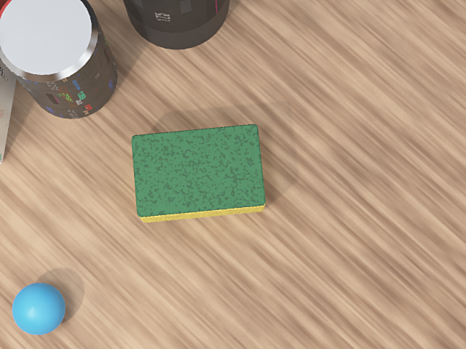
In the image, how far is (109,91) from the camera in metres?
0.68

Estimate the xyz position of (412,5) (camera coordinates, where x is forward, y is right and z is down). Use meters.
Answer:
(0.714, 0.152, -0.143)

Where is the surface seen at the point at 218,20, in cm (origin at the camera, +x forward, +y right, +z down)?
(68.9, -1.2, -12.6)

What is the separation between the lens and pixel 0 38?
0.59m

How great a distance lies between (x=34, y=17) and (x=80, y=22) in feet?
0.11

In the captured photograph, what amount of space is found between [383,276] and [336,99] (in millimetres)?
150

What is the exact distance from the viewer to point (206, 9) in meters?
0.64

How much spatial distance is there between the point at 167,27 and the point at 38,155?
0.15 meters

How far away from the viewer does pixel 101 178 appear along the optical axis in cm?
68.7

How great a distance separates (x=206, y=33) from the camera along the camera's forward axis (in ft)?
2.27

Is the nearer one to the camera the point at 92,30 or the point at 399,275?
the point at 92,30

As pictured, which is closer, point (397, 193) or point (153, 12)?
point (153, 12)

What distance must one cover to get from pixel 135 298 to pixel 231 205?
0.11 metres

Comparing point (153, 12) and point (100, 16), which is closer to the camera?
point (153, 12)

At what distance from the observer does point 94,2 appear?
716 millimetres

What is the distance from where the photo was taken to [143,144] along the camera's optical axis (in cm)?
65.3

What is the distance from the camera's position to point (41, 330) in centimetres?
63.4

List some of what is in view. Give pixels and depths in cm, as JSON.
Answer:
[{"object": "can", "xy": [58, 54], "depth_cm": 59.1}, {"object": "sponge", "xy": [198, 173], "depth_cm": 64.9}]
